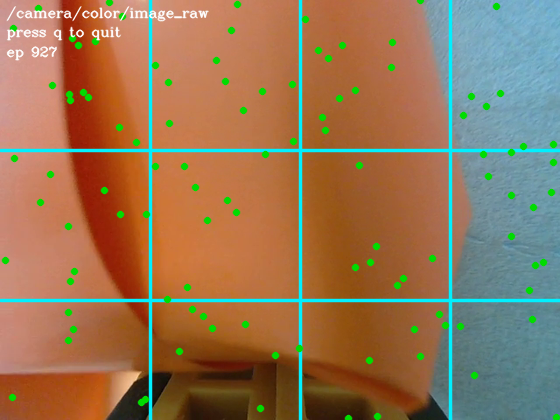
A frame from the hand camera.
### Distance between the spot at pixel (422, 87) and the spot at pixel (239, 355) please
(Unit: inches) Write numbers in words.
Three inches.

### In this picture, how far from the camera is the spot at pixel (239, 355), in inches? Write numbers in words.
Three inches.

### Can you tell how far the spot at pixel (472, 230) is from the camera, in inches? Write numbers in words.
Three inches.

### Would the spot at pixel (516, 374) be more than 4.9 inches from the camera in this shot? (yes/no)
No.

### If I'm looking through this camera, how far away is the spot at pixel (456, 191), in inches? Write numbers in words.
Three inches.

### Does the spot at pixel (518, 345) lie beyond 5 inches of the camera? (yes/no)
No.

